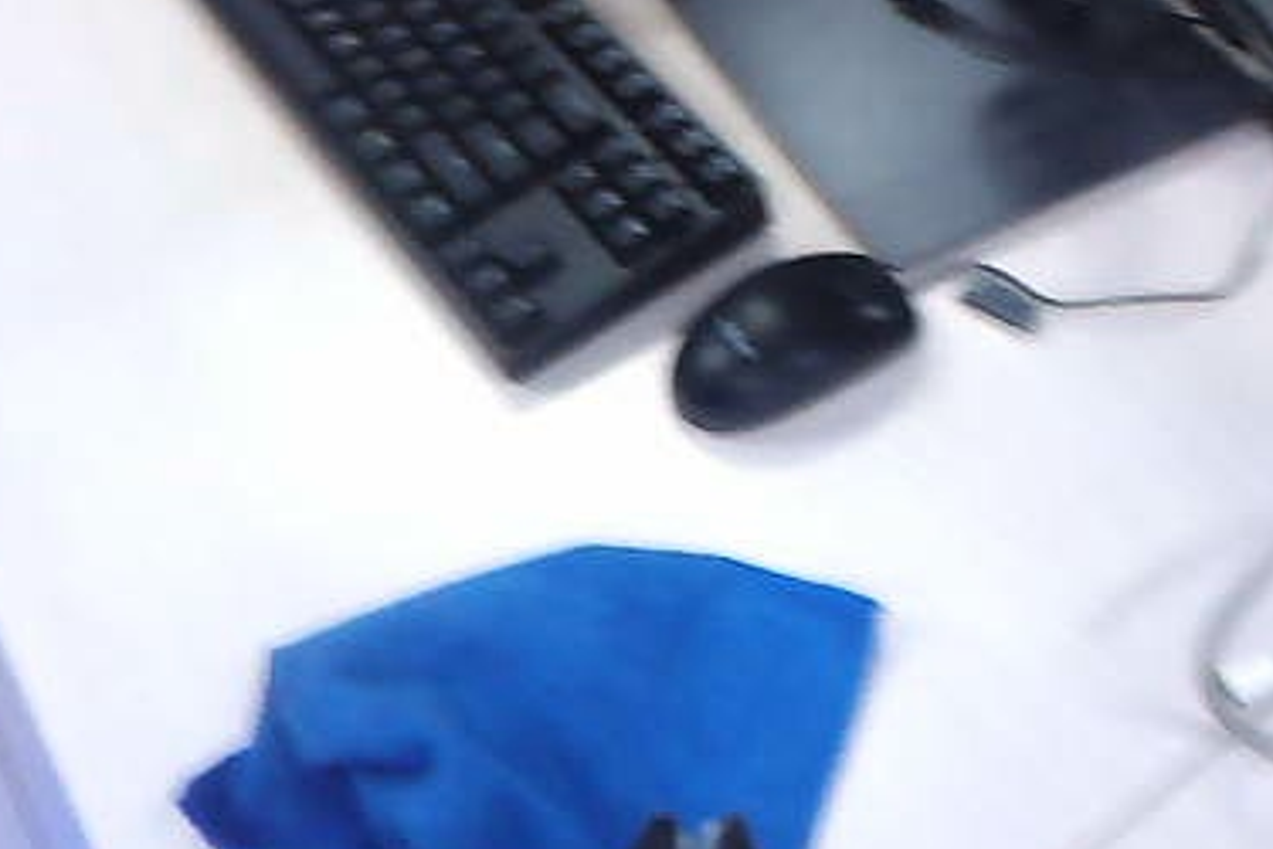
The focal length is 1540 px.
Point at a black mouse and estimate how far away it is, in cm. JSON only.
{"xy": [792, 337], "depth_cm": 62.7}
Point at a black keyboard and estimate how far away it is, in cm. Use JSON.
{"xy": [449, 69], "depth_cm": 70.6}
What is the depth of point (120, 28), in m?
0.76
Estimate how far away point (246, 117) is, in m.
0.73
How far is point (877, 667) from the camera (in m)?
0.58
